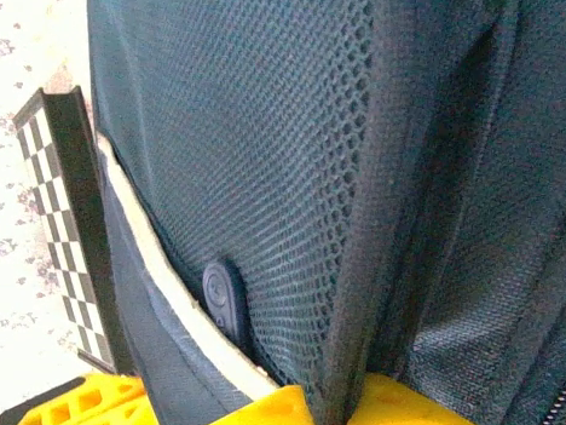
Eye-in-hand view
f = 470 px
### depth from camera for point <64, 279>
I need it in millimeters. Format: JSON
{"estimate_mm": 674}

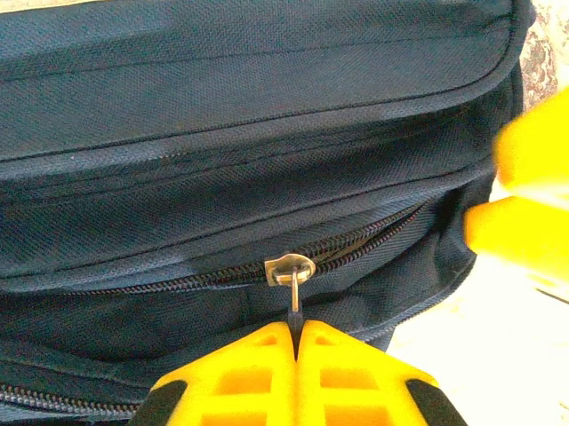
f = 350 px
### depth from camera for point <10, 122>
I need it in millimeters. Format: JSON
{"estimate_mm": 92}

